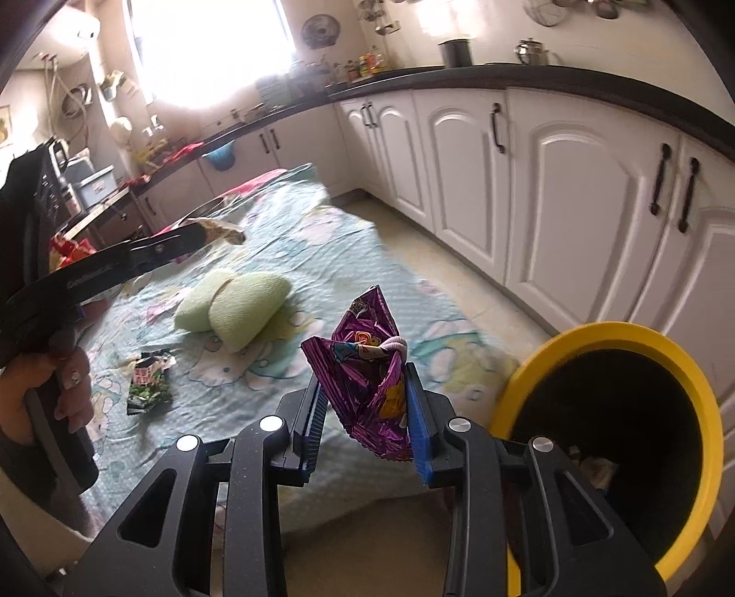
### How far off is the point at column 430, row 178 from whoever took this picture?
About 94cm.

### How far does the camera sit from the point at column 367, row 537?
About 16cm.

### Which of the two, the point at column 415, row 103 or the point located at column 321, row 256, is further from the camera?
The point at column 415, row 103.

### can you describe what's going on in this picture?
a black gripper is holding up a crumpled, shiny purple wrapper in a kitchen, next to an open bin with a yellow rim. behind it is a table covered with a light blue patterned cloth, with a green cloth or sponge-like item and a small dark green packet on it. white cabinets with a dark countertop run around the room, and a hand on the left is holding another black gripper.

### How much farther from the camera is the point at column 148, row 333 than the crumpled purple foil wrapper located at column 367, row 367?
About 17cm.

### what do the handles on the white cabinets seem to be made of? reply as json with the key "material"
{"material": "metal"}

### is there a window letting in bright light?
yes, at the back

